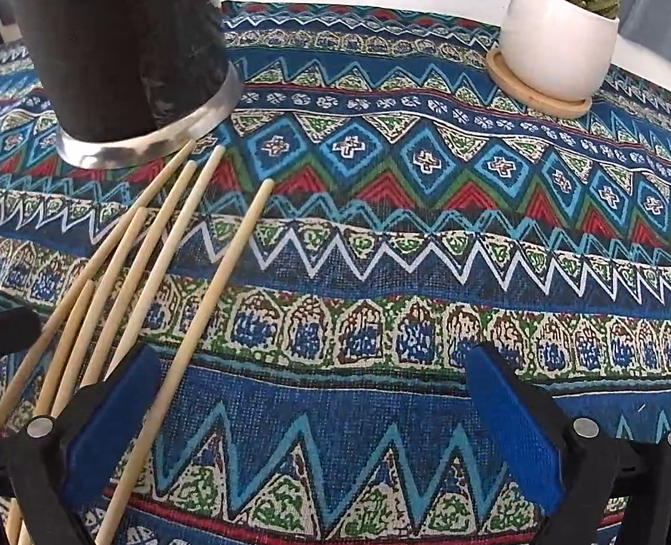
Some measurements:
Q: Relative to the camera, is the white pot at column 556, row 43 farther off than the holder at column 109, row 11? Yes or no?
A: yes
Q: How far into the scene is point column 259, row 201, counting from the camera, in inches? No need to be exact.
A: ~6 in
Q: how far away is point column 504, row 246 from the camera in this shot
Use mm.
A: ~145 mm
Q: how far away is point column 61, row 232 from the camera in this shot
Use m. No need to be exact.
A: ~0.14 m
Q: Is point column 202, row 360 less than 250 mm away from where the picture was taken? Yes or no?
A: yes
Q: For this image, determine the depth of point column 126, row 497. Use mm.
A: ~90 mm
